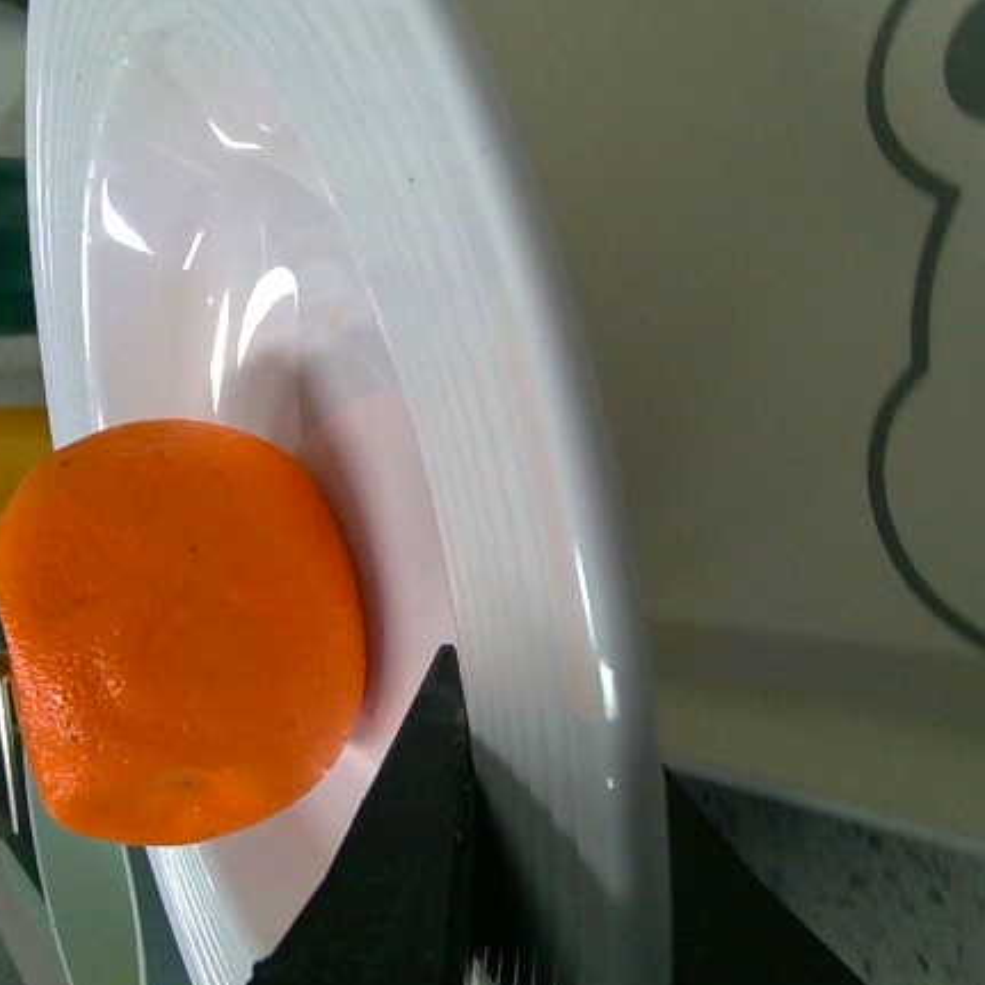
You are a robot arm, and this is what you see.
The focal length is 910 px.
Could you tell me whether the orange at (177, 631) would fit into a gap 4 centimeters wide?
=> No
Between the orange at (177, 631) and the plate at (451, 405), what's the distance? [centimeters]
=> 7.9 centimeters
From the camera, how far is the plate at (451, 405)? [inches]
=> 2.7 inches
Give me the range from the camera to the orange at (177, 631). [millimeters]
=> 133 millimeters
